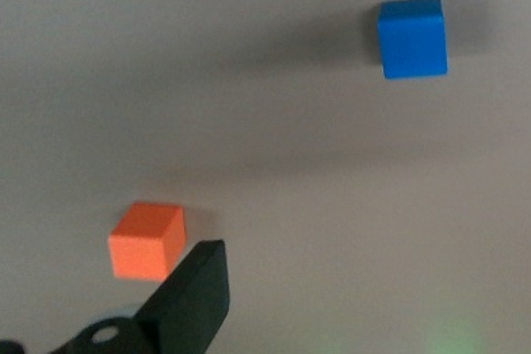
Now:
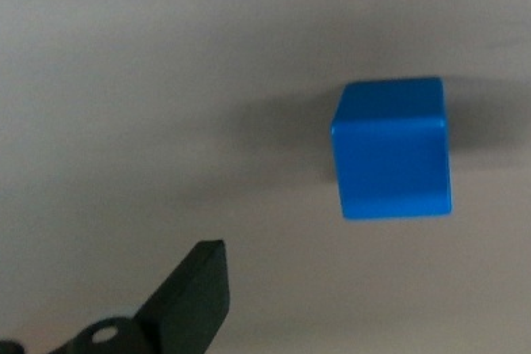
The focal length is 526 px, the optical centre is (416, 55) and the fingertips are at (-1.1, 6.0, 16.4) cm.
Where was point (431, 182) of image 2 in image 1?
[436, 55]
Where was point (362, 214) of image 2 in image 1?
[396, 75]
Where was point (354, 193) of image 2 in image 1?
[391, 62]
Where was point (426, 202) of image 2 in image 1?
[433, 68]
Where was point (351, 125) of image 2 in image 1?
[388, 22]
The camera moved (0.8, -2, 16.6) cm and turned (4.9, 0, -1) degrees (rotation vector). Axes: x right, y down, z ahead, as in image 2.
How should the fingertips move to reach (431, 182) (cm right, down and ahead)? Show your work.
In image 1: (436, 55)
Lens distortion: small
Without the rotation = (436, 55) rotated by (-4.9, 0, 1) degrees = (436, 100)
Parallax in y = 100 - 182 = -82 px
Pixels from centre = 100 - 55 = 45 px
Depth = (focal length * move down - pixels from centre * move ahead) / parallax = (526 * (-2) - 45 * 16.6) / (-82) = (-1052 - 747) / (-82) = -1799 / (-82) = 21.9 cm
Right of the camera = (x - centre x) * depth / focal length = (431 - 416) * 21.9 / 526 = 0.6 cm
Down from the camera = (y - centre y) * depth / focal length = (182 - 55) * 21.9 / 526 = 5.3 cm
From the fingertips = (right, down, depth) - fingertips = (0.6, 5.3, 21.9) - (-1.1, 6.0, 16.4) = (1.7, -0.7, 5.5) cm
If I closed now, would that point be between the fingertips? no
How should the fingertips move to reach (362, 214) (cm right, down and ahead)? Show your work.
In image 1: (396, 75)
Lens distortion: small
Without the rotation = (396, 75) rotated by (-4.9, 0, 1) degrees = (395, 120)
Parallax in y = 120 - 214 = -94 px
Pixels from centre = 120 - 55 = 65 px
Depth = (focal length * move down - pixels from centre * move ahead) / parallax = (526 * (-2) - 65 * 16.6) / (-94) = (-1052 - 1079) / (-94) = -2131 / (-94) = 22.7 cm
Right of the camera = (x - centre x) * depth / focal length = (362 - 416) * 22.7 / 526 = -2.3 cm
Down from the camera = (y - centre y) * depth / focal length = (214 - 55) * 22.7 / 526 = 6.9 cm
From the fingertips = (right, down, depth) - fingertips = (-2.3, 6.9, 22.7) - (-1.1, 6.0, 16.4) = (-1.2, 0.9, 6.3) cm
If I closed now, would that point be between the fingertips? no
